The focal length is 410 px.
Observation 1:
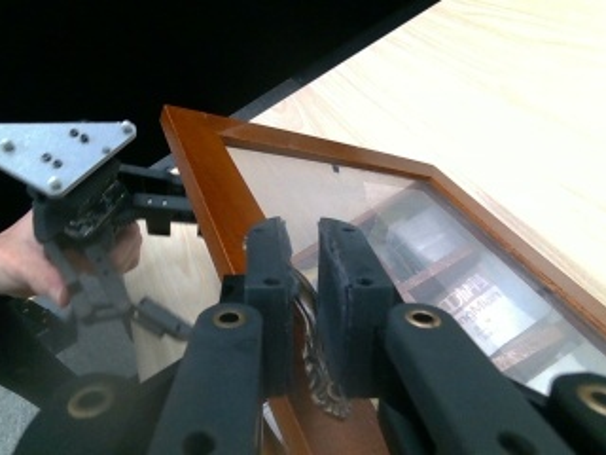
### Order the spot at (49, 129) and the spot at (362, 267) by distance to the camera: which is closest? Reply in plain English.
In this photo, of the spot at (49, 129) and the spot at (362, 267), the one closer to the camera is the spot at (362, 267).

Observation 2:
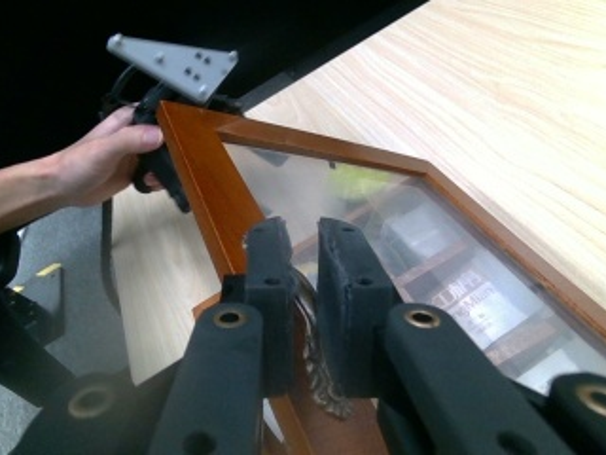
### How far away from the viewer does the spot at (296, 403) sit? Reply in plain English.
The z-distance from the camera to the spot at (296, 403) is 3.7 in.

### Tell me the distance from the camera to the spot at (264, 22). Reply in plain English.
From the viewpoint of this photo, the spot at (264, 22) is 28.0 in away.

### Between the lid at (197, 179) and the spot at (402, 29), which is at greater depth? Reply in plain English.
Comparing the lid at (197, 179) with the spot at (402, 29), the object at greater depth is the spot at (402, 29).

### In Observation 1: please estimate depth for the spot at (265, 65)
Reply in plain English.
Measured from the camera, the spot at (265, 65) is 29.9 in away.

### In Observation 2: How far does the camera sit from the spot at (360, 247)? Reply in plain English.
In camera coordinates, the spot at (360, 247) has a depth of 3.7 in.

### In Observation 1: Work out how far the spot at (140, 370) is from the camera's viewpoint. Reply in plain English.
The range from the camera to the spot at (140, 370) is 13.8 in.

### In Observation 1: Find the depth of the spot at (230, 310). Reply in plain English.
The spot at (230, 310) sits 2.9 in from the camera.

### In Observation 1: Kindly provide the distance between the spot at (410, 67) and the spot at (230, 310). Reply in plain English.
A string stretched from the spot at (410, 67) to the spot at (230, 310) would measure 18.3 in.

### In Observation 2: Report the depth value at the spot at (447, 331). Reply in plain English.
The spot at (447, 331) appears at a camera distance of 2.8 in.

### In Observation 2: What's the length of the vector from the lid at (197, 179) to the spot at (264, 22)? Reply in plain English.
In the real scene, the lid at (197, 179) and the spot at (264, 22) are separated by 25.0 in, point to point.

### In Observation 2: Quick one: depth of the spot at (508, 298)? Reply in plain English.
The distance from the camera to the spot at (508, 298) comes out to 9.7 in.

